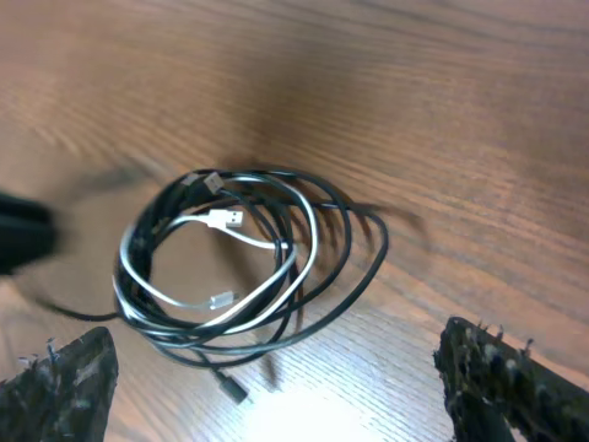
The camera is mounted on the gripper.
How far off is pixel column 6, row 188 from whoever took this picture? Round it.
Its depth is about 0.51 metres.
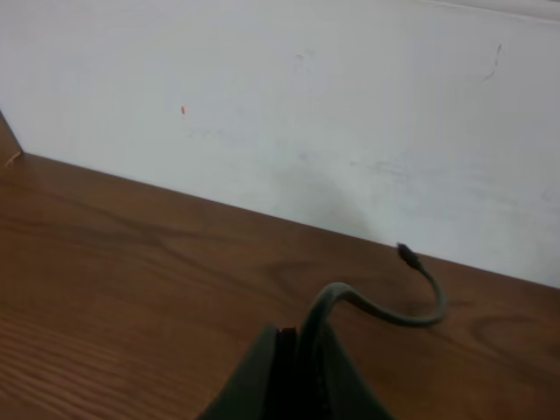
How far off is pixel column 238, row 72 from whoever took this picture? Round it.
Its depth is about 0.46 metres.
